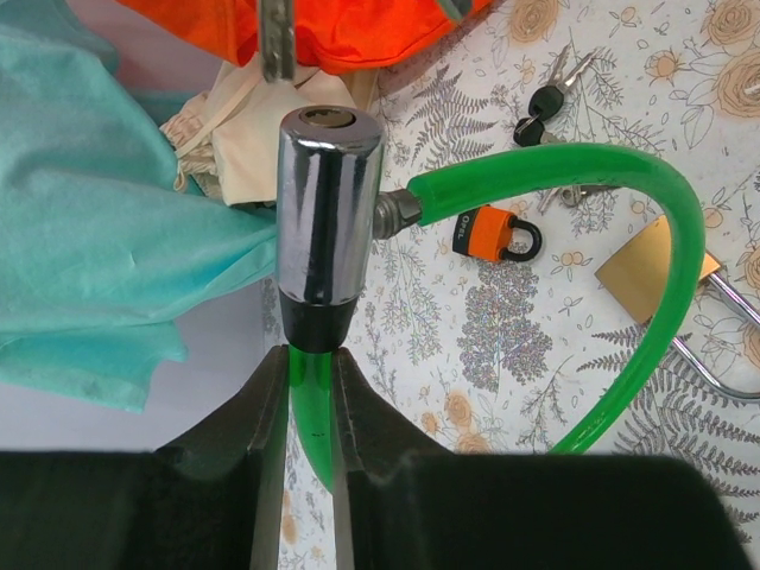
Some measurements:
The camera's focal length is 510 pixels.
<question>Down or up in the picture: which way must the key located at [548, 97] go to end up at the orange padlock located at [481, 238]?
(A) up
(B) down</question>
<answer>(B)</answer>
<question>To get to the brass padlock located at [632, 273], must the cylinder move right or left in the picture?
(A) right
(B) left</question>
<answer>(A)</answer>
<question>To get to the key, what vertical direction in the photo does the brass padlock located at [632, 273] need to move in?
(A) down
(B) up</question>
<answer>(B)</answer>
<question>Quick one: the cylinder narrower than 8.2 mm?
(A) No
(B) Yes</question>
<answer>(A)</answer>
